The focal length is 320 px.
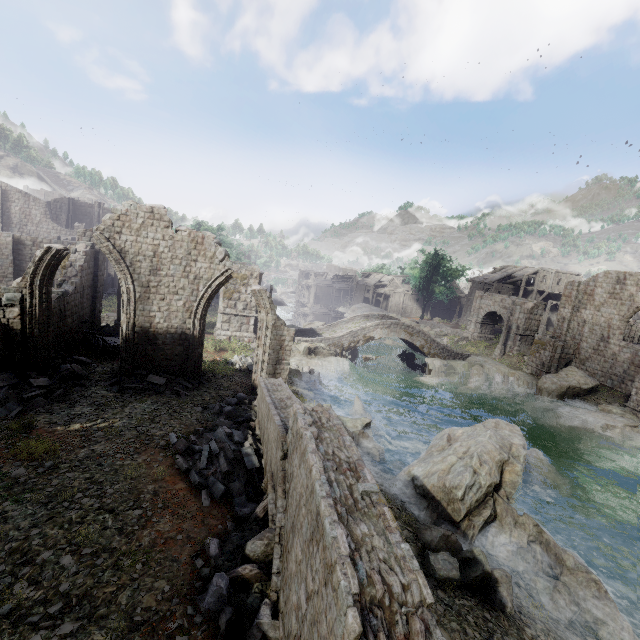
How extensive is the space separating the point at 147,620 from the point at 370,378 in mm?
25133

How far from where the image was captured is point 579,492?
15672 millimetres

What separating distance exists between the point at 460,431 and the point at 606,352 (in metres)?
22.1

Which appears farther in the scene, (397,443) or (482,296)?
(482,296)

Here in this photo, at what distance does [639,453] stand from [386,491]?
61.1 ft

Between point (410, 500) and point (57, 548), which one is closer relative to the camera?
point (57, 548)

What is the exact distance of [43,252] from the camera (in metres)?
12.2

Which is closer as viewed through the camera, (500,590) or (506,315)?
(500,590)

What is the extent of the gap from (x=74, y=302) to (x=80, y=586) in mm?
17400

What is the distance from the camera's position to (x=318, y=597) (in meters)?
3.45

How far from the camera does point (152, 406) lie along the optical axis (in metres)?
12.1

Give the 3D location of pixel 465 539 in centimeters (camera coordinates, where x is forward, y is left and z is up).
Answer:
(942, -428, -646)

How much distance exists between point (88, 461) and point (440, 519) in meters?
10.3

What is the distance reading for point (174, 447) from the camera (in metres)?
9.44

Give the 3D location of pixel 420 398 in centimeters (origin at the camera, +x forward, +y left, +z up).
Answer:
(2606, -819, -639)

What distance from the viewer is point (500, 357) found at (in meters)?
35.0

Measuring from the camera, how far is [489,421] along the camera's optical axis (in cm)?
1487

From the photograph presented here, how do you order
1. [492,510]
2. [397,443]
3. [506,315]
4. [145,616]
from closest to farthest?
[145,616] < [492,510] < [397,443] < [506,315]

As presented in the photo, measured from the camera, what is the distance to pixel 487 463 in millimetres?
10852

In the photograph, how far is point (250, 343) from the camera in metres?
24.0

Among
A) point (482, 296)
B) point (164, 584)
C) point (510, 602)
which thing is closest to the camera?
point (164, 584)

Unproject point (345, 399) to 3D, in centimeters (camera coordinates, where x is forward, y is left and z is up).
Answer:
(2242, -179, -557)

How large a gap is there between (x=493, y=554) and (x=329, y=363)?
18.3m
